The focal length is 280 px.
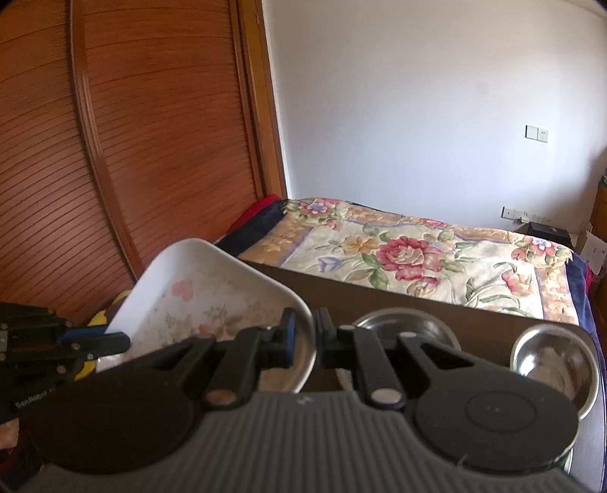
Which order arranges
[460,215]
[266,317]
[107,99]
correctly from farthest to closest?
[460,215], [107,99], [266,317]

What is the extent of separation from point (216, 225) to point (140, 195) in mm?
365

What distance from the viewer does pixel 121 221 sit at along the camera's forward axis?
26.38 inches

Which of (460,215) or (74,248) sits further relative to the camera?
(460,215)

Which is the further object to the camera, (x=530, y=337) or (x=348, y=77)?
(x=348, y=77)

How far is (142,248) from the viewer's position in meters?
0.759

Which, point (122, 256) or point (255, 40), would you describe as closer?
point (122, 256)

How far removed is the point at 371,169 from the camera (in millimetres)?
1879

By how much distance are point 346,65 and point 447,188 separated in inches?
41.61

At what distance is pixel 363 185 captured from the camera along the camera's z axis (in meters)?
1.974

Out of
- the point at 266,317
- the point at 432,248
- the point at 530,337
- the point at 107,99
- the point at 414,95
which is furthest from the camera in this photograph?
the point at 414,95

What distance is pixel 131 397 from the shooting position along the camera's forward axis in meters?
0.047

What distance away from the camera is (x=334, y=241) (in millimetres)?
1085

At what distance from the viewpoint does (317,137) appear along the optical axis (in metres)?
1.945

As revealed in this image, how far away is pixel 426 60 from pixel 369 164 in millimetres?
837

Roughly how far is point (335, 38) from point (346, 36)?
0.081 meters

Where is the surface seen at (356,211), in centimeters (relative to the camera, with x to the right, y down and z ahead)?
(21.8, -16.6, 127.8)

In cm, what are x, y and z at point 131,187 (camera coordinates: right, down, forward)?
(-52.4, -17.8, 68.4)

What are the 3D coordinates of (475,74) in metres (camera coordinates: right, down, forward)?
(0.970, -1.017, 1.180)

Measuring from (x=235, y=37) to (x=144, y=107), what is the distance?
1.633 feet

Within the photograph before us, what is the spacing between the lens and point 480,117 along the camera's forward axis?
131.0 centimetres

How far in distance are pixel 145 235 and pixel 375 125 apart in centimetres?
153.6

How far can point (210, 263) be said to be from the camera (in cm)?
16.1
